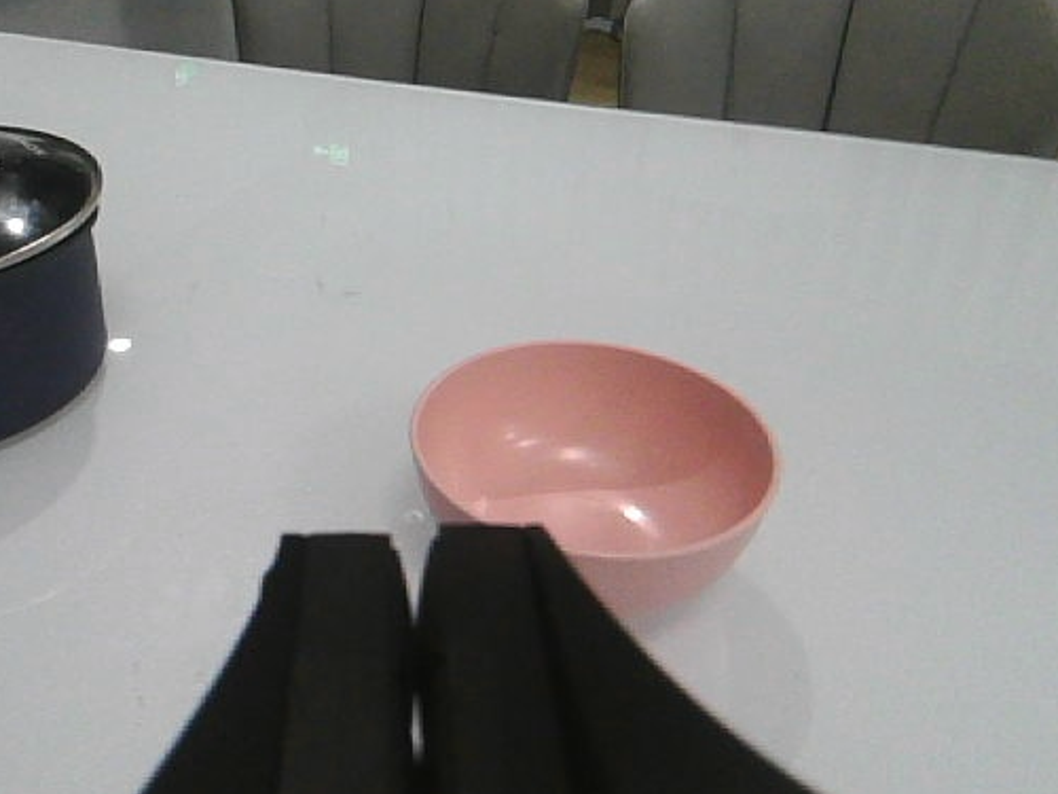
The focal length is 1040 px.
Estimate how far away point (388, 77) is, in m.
1.47
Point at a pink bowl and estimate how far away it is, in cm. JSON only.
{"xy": [604, 443], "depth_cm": 44.4}
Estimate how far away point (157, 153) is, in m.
0.80
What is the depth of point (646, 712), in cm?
8.1
